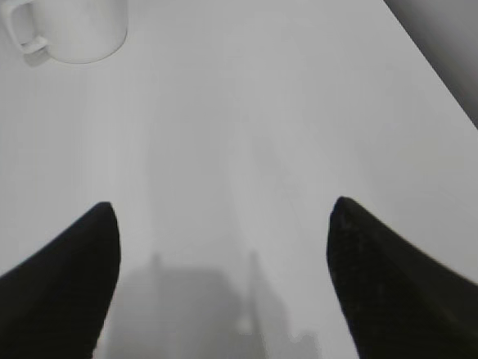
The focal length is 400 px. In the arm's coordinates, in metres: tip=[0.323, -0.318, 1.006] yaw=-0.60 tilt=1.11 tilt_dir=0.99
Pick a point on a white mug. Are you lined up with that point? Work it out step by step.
White mug: at (68, 10)
Where the gripper would land if it went straight down: (236, 355)
Offset right in the picture ≈ -0.139 m
Offset up in the picture ≈ 0.267 m
Picture right, in the arm's axes = (cos(yaw), sin(yaw)) = (cos(-0.60), sin(-0.60)) = (0.825, -0.565)
Picture up, in the arm's axes = (-sin(yaw), cos(yaw)) = (0.565, 0.825)
Move = offset right × picture right + offset up × picture up = -0.139 × (0.825, -0.565) + 0.267 × (0.565, 0.825) = (0.036, 0.299) m
Target = tip + move = (0.323, -0.318) + (0.036, 0.299) = (0.359, -0.019) m
Length of the move = √(0.036² + 0.299²) = 0.301 m
Lined up (within 0.02 m)? 0.301 ≥ 0.02, so no
